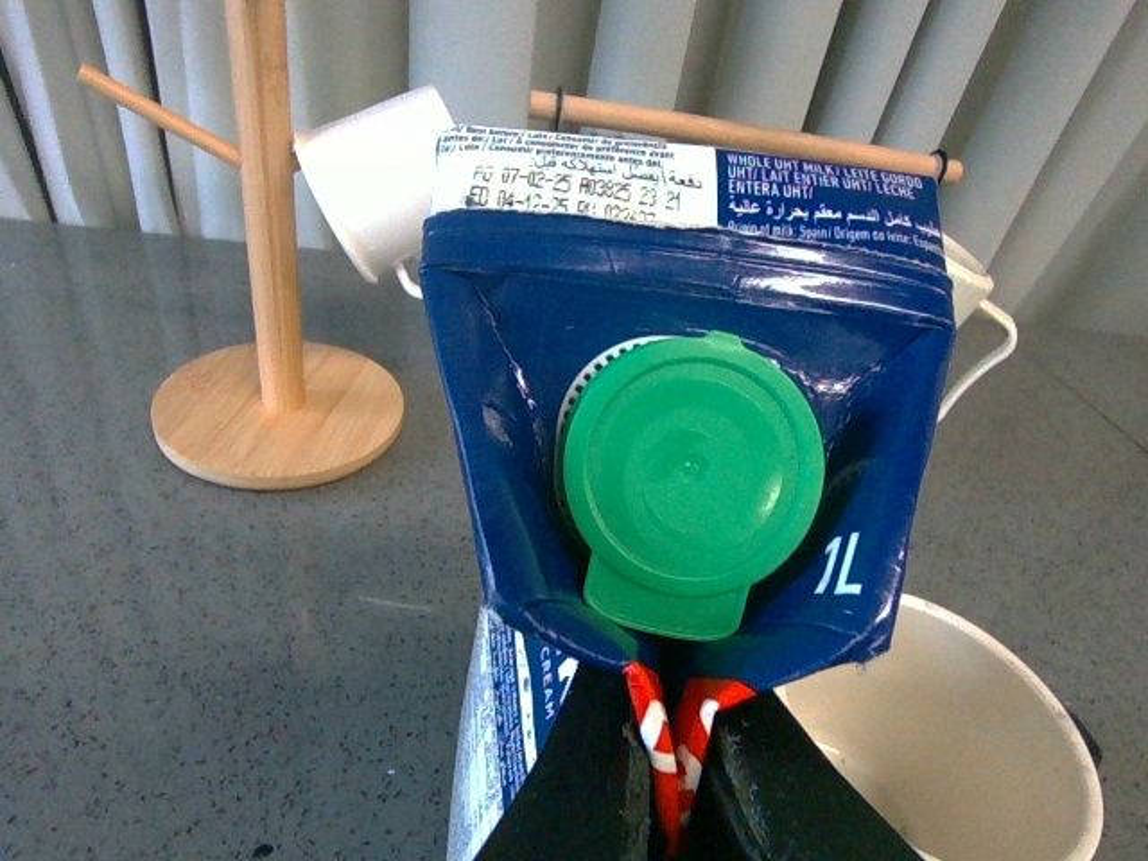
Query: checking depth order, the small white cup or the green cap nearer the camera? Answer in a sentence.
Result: The nearer one is the green cap.
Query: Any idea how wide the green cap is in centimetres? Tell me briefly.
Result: Around 2.9 cm, I'd say.
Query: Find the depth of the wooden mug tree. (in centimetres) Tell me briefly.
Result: About 36.2 cm from the camera.
